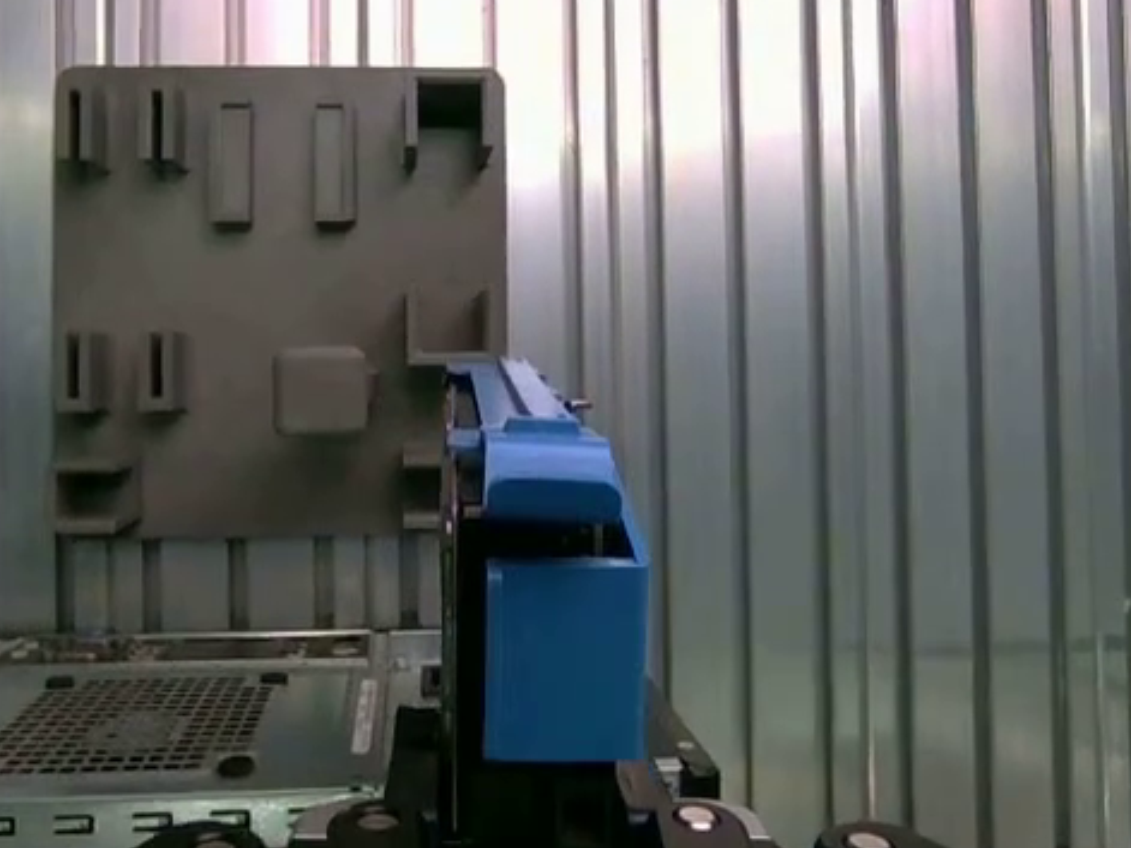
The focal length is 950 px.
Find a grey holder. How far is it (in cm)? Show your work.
Pixel: (282, 251)
Edge pixels: (279, 70), (279, 534)
Span in the image = 534 − 70 = 464 px
True span ≈ 21.4 cm
Depth = focal length × true span ÷ span in the image = 950 × 21.4 ÷ 464 = 43.8 cm
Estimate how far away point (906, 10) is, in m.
0.47
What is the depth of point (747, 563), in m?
0.46
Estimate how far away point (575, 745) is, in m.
0.11
